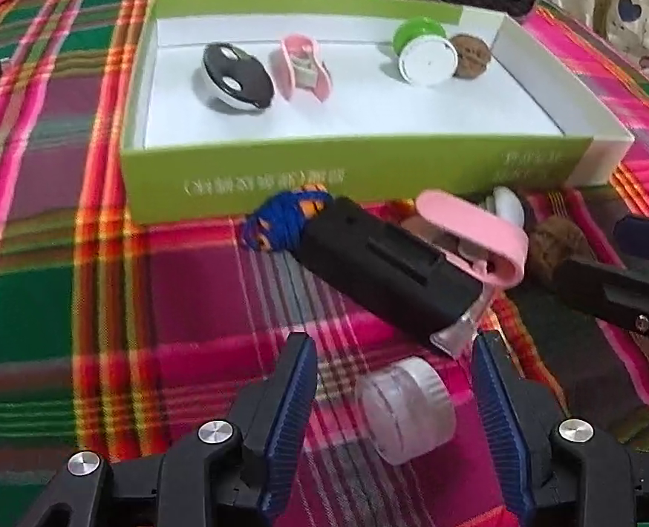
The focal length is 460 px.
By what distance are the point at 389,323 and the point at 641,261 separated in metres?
0.140

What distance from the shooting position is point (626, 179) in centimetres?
22.8

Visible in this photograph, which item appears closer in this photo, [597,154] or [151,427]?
[151,427]

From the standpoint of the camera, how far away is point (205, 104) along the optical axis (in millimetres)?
213

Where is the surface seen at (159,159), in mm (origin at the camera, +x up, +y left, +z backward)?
(33, 55, -142)

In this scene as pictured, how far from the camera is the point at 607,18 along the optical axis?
0.617m

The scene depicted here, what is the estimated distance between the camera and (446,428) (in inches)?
4.45

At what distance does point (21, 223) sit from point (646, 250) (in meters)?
0.265

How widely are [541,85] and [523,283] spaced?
159mm

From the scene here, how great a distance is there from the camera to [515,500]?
69 mm

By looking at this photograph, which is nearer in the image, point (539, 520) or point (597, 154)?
point (539, 520)

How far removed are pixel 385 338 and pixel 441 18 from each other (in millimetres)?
228

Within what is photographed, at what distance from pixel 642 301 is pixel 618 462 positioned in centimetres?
7.2

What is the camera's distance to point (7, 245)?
0.152m

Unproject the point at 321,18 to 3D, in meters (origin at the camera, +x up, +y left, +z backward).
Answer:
(0.149, 0.006, -0.252)

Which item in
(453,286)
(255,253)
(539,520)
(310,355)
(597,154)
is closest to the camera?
(539,520)

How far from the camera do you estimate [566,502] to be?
2.43 inches

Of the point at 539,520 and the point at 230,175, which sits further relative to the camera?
the point at 230,175

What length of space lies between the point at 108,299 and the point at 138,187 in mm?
40

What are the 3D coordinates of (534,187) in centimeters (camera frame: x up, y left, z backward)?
(3.6, -10.1, -20.2)

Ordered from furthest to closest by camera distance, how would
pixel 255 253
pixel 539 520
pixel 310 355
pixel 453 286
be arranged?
pixel 255 253 → pixel 453 286 → pixel 310 355 → pixel 539 520

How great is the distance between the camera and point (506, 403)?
0.285 feet

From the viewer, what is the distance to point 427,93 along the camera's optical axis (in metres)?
0.246
